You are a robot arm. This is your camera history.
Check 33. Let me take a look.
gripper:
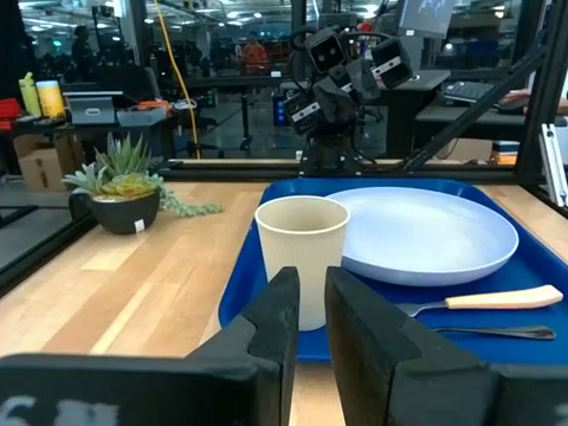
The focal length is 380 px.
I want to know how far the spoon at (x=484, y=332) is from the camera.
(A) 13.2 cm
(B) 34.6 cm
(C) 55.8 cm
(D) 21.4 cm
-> (B) 34.6 cm
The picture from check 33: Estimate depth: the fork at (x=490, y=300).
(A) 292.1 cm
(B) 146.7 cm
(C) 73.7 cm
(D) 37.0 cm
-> (D) 37.0 cm
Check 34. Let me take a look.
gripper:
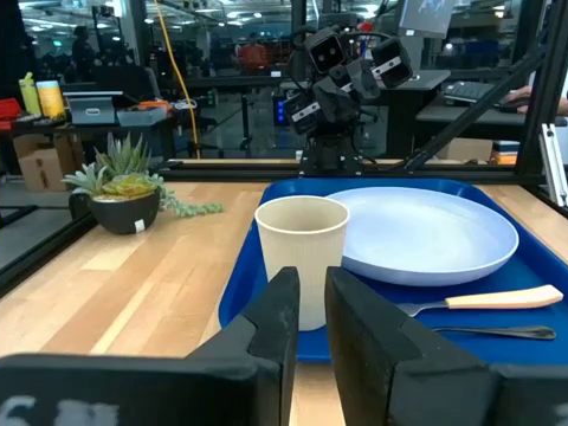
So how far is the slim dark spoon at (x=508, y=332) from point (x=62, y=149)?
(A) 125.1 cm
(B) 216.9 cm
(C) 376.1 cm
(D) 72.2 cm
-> (C) 376.1 cm
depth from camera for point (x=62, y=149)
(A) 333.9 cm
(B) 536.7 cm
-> (A) 333.9 cm
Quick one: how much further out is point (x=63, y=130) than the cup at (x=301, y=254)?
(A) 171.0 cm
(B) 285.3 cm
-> (A) 171.0 cm
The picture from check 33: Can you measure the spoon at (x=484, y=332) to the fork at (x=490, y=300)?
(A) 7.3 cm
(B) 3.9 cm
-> (B) 3.9 cm
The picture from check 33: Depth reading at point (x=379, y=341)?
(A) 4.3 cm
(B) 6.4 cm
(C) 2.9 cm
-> (B) 6.4 cm
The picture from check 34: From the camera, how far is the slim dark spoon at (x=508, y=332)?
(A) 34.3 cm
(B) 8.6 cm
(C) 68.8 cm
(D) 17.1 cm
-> (A) 34.3 cm
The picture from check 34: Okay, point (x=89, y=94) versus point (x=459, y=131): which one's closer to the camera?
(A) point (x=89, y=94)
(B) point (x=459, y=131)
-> (B) point (x=459, y=131)
